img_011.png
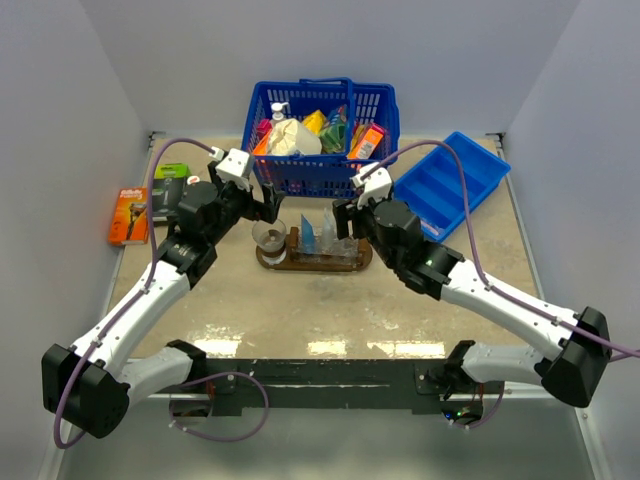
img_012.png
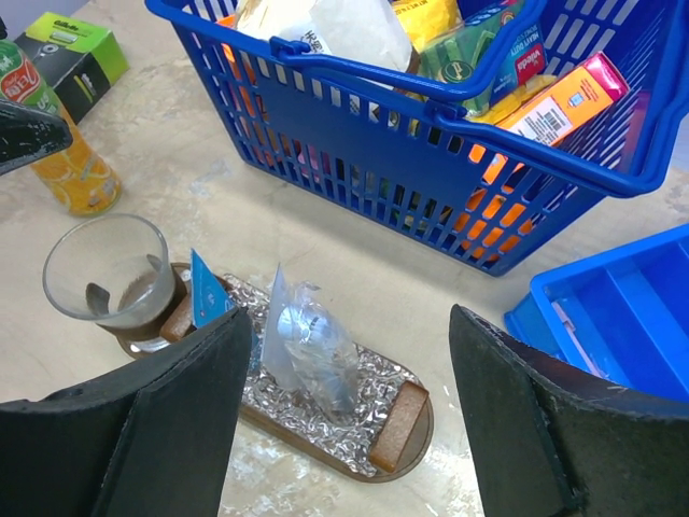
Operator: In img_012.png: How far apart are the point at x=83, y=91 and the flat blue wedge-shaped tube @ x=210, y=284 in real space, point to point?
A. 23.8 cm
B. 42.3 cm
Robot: B
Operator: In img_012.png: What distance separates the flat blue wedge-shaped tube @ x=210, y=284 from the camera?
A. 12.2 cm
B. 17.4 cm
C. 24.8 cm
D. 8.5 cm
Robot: C
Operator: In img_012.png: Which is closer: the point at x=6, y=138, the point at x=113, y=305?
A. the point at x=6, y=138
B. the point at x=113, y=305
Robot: A
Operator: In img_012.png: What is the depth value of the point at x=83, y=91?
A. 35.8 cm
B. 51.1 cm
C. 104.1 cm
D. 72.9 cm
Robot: B
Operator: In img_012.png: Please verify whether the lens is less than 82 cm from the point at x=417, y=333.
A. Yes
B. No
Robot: A
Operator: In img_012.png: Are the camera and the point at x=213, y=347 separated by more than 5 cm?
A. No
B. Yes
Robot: B
